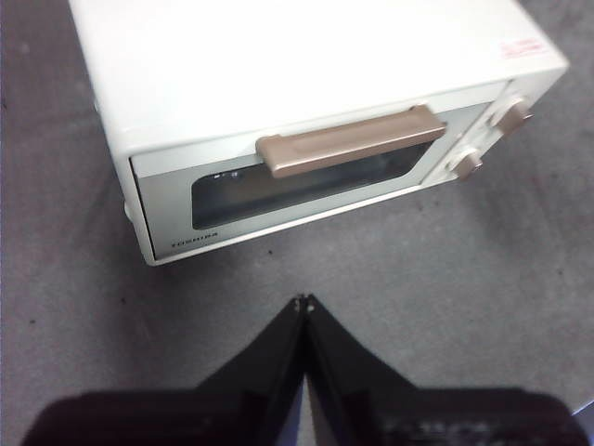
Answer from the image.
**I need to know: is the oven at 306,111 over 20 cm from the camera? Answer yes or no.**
yes

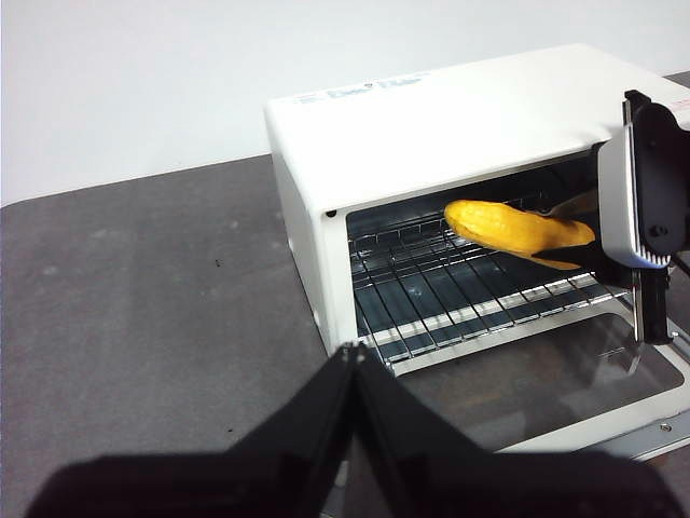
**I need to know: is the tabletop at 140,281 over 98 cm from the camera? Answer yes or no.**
no

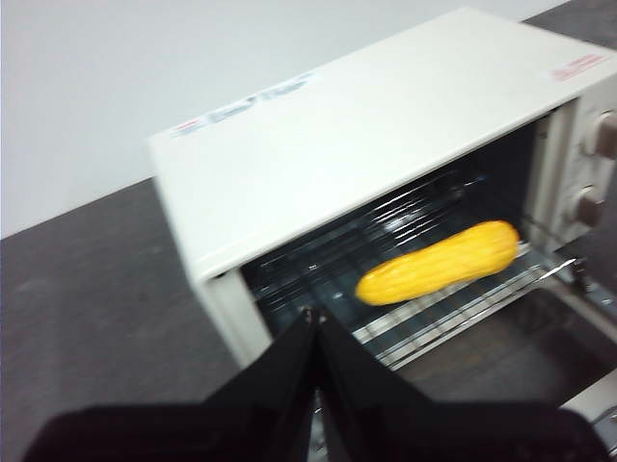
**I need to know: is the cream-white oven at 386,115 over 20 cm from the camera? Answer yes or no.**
yes

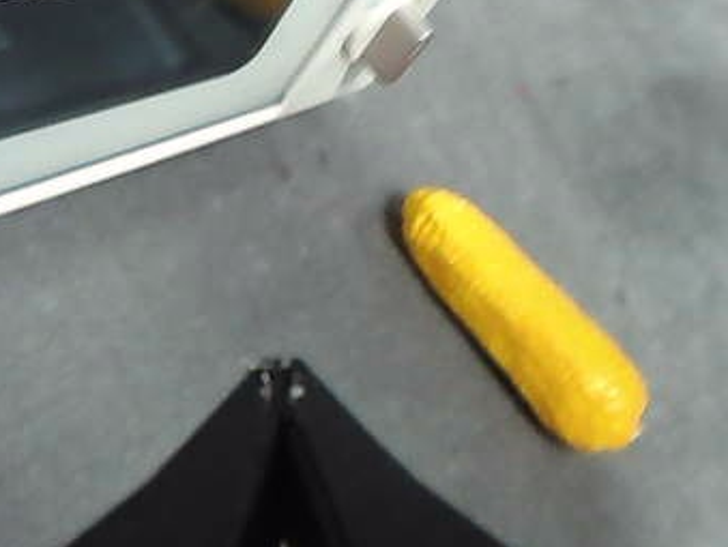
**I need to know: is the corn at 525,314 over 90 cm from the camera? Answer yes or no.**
no

